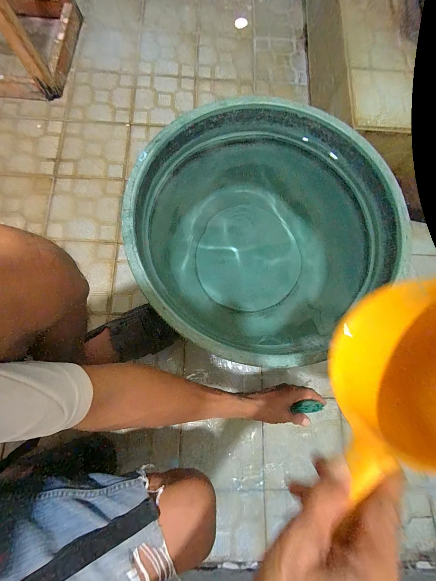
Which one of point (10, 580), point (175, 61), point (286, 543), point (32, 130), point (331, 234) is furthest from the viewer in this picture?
point (175, 61)

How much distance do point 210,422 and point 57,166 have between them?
2.811 feet

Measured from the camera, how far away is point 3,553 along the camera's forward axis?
28.3 centimetres

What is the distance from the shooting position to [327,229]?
551 millimetres

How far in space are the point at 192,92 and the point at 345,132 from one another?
2.046 ft

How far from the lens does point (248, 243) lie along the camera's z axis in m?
0.591

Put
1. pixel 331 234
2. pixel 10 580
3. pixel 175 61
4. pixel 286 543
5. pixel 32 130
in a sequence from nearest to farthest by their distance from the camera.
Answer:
pixel 286 543
pixel 10 580
pixel 331 234
pixel 32 130
pixel 175 61

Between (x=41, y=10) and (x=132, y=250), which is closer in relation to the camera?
(x=132, y=250)

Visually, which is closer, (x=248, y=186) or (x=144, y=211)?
(x=144, y=211)

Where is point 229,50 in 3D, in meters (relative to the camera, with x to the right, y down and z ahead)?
(0.039, -0.792, 0.791)

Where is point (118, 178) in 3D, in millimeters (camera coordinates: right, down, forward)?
(-301, -338, 723)

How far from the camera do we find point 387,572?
133mm

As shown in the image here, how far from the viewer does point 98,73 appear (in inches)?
32.01

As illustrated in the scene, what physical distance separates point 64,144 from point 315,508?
99.2cm

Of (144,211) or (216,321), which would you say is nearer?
(144,211)

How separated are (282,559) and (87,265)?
2.270 ft

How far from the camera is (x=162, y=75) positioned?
81.7cm

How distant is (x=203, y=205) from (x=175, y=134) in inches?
5.90

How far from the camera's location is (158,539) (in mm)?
305

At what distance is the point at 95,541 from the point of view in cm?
30.0

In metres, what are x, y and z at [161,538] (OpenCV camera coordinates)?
(-0.072, 0.316, 0.306)

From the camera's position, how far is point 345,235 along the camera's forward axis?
0.534 metres

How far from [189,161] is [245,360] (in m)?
0.404
